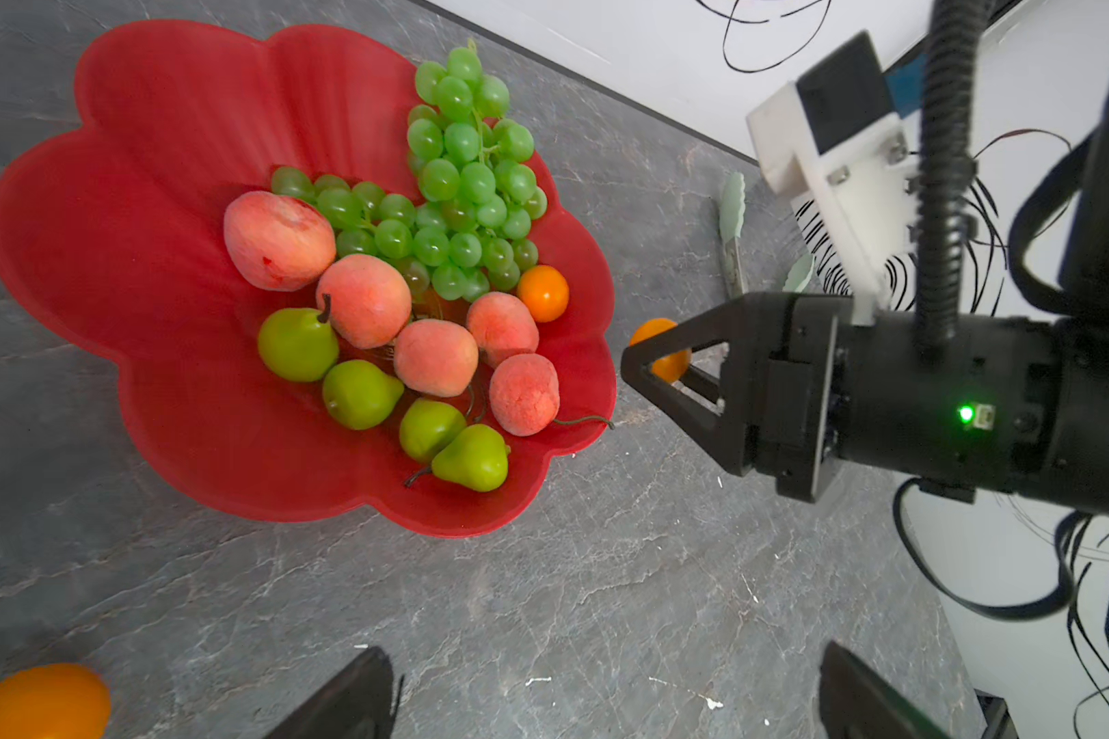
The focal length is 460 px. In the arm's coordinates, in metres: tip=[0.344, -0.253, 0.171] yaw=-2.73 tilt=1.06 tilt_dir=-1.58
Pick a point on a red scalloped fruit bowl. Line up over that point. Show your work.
Red scalloped fruit bowl: at (204, 106)
Where the gripper would land: (402, 652)
Gap right in the picture ≈ -0.133 m
Gap up in the picture ≈ 0.205 m
Picture right, in the arm's axes = (cos(yaw), sin(yaw)) = (cos(-2.73), sin(-2.73)) = (-0.916, -0.400)
Picture up, in the arm's axes = (-sin(yaw), cos(yaw)) = (0.400, -0.916)
Move = gap right × picture right + gap up × picture up = -0.133 × (-0.916, -0.400) + 0.205 × (0.400, -0.916) = (0.204, -0.135) m
New position = tip + move = (0.344, -0.253) + (0.204, -0.135) = (0.548, -0.388) m
Distance to move = √(0.204² + (-0.135)²) = 0.245 m
Lined up before moving (within 0.02 m)? 0.245 ≥ 0.02, so no
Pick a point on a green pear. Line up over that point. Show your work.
Green pear: at (469, 462)
Where the gripper would land: (402, 652)
Gap right in the picture ≈ 0.004 m
Gap up in the picture ≈ 0.075 m
Picture right, in the arm's axes = (cos(yaw), sin(yaw)) = (cos(-2.73), sin(-2.73)) = (-0.916, -0.400)
Picture up, in the arm's axes = (-sin(yaw), cos(yaw)) = (0.400, -0.916)
Move = gap right × picture right + gap up × picture up = 0.004 × (-0.916, -0.400) + 0.075 × (0.400, -0.916) = (0.026, -0.070) m
New position = tip + move = (0.344, -0.253) + (0.026, -0.070) = (0.370, -0.323) m
Distance to move = √(0.026² + (-0.070)²) = 0.075 m
Lined up before moving (within 0.02 m)? 0.075 ≥ 0.02, so no
